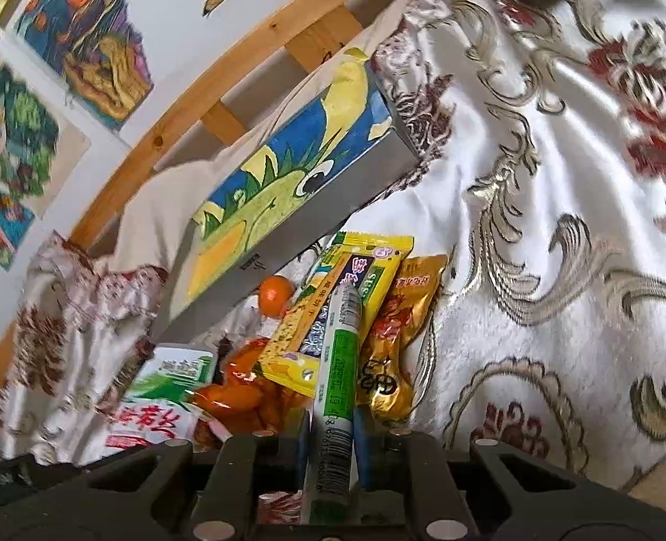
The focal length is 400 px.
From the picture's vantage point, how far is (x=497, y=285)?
179mm

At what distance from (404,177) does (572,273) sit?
6.40 inches

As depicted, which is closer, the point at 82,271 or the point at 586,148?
the point at 586,148

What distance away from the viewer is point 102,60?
0.594 meters

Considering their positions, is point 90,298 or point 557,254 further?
point 90,298

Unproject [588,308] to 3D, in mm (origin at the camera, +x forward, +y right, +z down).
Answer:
(135, 102, 12)

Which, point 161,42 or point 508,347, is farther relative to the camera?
point 161,42

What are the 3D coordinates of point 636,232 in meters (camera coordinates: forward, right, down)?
(0.136, 0.132, -0.022)

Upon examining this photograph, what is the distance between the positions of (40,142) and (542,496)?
96.6 centimetres

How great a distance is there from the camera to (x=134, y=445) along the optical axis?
18.6cm

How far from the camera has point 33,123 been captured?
63.5 cm

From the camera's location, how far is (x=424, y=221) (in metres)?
0.235

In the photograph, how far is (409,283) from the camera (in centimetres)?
21.2

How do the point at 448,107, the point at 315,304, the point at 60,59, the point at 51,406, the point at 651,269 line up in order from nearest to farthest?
the point at 651,269 < the point at 315,304 < the point at 448,107 < the point at 51,406 < the point at 60,59

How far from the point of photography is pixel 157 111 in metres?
0.672

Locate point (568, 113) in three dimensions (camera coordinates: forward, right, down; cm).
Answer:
(20.4, 14.5, -10.3)

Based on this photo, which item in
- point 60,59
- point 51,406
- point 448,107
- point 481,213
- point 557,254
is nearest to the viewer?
point 557,254

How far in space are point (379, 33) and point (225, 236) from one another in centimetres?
35.2

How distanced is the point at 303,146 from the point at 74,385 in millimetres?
503

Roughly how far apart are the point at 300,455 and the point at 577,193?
17.5 cm

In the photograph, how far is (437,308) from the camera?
7.45 inches

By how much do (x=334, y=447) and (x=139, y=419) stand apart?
5.72 inches

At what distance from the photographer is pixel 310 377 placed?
0.636 feet
